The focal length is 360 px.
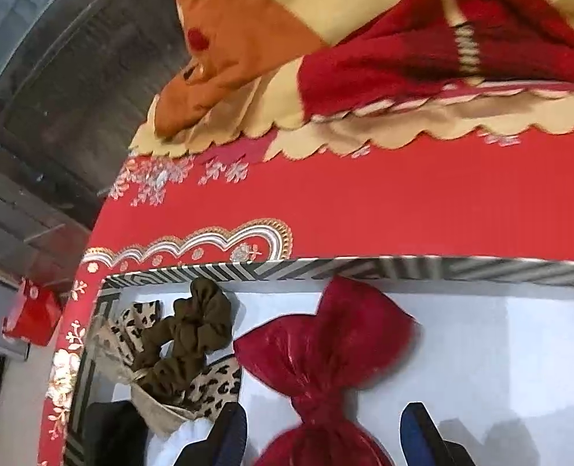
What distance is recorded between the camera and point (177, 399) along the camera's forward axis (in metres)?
0.188

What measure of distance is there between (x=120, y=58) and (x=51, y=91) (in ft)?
0.751

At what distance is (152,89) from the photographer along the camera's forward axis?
2.185 ft

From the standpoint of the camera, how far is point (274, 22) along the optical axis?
31.1 cm

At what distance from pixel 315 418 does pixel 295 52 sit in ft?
1.005

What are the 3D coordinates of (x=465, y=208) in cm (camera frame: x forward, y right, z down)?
(19.0, 10.2, -1.9)

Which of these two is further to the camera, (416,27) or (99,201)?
(99,201)

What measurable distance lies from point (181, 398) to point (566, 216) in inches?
9.83

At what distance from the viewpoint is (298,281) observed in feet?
0.626

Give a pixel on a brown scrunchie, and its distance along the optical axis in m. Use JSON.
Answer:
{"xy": [187, 339], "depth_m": 0.202}

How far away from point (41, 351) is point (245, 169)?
2537 millimetres

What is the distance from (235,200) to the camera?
0.288m

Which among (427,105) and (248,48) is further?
(248,48)

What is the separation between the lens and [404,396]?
5.80 inches

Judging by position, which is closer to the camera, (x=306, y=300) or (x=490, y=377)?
(x=490, y=377)

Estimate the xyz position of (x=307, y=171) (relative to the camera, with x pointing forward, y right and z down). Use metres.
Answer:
(0.264, 0.014, -0.047)

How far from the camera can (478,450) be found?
11.8 centimetres

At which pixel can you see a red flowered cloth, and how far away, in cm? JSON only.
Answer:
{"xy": [489, 200], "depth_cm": 18.6}

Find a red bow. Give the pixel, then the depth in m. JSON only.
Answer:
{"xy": [326, 391], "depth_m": 0.149}

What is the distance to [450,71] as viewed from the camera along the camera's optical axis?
0.776 ft
